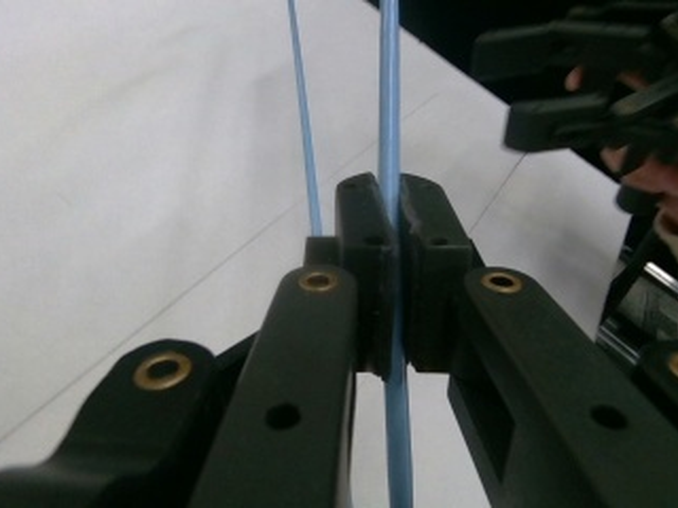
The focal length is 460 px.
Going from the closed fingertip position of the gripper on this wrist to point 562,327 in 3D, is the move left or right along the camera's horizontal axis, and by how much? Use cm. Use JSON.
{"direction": "right", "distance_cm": 2.5}

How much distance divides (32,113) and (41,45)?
5.6 cm

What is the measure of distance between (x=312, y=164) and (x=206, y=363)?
0.787 feet

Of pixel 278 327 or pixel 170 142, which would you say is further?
pixel 170 142

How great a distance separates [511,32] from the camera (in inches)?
9.43

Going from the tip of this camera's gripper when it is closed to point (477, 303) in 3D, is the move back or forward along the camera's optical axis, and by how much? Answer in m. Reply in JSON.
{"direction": "back", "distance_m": 0.034}

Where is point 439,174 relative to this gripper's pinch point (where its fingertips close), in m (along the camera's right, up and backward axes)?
(0.065, 0.053, -0.225)

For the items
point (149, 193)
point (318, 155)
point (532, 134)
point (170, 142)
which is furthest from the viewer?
point (318, 155)

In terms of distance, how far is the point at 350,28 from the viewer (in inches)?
15.94

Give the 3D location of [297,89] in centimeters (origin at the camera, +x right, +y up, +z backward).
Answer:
(-2.9, 11.8, -33.0)

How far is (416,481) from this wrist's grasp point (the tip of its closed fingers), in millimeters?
147

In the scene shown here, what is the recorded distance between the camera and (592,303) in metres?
0.312

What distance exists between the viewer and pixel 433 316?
0.088 meters

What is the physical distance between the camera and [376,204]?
0.337 ft

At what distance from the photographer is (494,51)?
24.3cm

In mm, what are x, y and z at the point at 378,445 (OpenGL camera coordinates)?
(18, -87, -208)

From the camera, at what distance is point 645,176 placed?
25.8 centimetres

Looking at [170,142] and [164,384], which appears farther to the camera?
[170,142]

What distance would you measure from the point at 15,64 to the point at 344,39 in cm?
24.1

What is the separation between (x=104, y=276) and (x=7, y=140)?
0.294 ft

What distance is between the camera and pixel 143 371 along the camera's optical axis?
0.063 metres

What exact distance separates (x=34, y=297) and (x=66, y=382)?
0.131ft

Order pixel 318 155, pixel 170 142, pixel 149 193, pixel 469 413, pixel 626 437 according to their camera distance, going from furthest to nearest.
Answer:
pixel 318 155
pixel 170 142
pixel 149 193
pixel 469 413
pixel 626 437

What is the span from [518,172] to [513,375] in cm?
34.2

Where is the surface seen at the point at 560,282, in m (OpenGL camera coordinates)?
(0.153, -0.020, -0.313)

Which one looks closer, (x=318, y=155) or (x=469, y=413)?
(x=469, y=413)

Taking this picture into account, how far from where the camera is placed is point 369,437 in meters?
0.209
